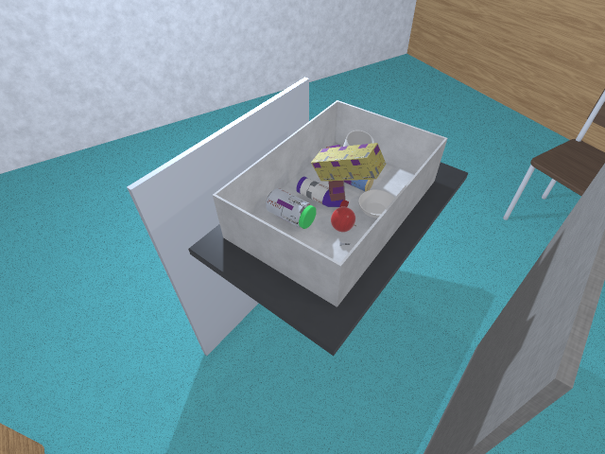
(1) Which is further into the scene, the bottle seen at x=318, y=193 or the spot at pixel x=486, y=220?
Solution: Out of the bottle seen at x=318, y=193 and the spot at pixel x=486, y=220, the one further from the camera is the spot at pixel x=486, y=220.
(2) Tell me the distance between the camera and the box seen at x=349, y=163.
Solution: The box seen at x=349, y=163 lies at roughly 1.02 m from the camera.
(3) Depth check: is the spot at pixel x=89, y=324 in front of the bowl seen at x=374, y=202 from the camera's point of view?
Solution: no
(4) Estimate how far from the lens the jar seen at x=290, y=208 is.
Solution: As far as I can tell, the jar seen at x=290, y=208 is 1.11 m from the camera.
